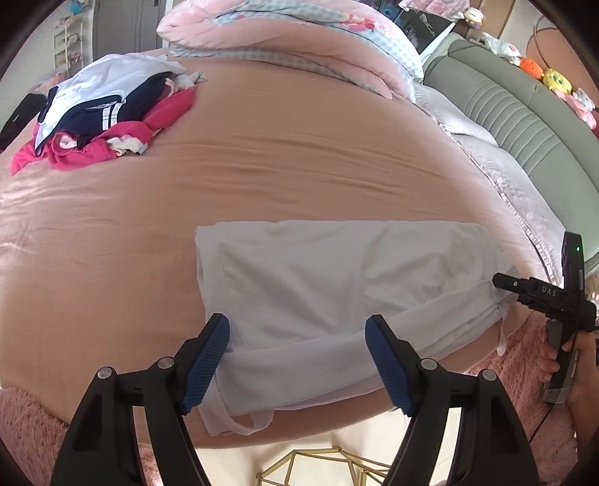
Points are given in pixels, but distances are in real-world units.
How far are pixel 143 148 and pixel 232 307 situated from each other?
0.234 m

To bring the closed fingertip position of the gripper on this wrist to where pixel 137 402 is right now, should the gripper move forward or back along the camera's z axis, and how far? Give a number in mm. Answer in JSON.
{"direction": "back", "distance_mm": 74}

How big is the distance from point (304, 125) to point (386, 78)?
548 millimetres

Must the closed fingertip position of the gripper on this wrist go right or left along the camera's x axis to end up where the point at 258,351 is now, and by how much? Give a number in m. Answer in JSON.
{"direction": "left", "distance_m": 0.021}

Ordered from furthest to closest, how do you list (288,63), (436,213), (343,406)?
(288,63) → (436,213) → (343,406)

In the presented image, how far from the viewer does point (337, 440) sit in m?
0.454

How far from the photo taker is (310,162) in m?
0.278

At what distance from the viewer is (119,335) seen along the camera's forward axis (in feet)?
0.396

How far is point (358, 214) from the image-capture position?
0.798 feet

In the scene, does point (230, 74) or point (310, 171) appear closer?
point (310, 171)

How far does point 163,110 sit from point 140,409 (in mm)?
351

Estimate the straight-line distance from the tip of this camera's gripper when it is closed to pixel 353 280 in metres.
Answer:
0.055

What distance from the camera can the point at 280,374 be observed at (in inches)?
4.55

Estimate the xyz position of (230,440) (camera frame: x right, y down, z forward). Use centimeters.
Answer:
(-4.3, 11.9, 10.8)

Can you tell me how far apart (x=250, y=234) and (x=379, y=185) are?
0.207 metres

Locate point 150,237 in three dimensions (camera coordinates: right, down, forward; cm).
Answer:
(-12.5, -1.6, 16.9)

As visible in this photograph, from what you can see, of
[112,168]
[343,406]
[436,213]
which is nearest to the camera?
[343,406]

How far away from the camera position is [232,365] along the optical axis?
4.45 inches

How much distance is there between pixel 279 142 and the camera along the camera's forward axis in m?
0.288

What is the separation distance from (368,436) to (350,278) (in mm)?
602

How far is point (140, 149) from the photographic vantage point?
0.210 meters

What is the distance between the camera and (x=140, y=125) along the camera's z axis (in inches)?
7.85

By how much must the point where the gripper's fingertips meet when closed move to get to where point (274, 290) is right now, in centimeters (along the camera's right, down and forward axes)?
(-1.4, -1.2, 1.5)

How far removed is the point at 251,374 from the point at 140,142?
0.274 meters

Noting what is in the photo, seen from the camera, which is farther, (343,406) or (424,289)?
(424,289)

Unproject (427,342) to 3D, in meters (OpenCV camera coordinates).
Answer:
(0.105, 0.070, 0.154)
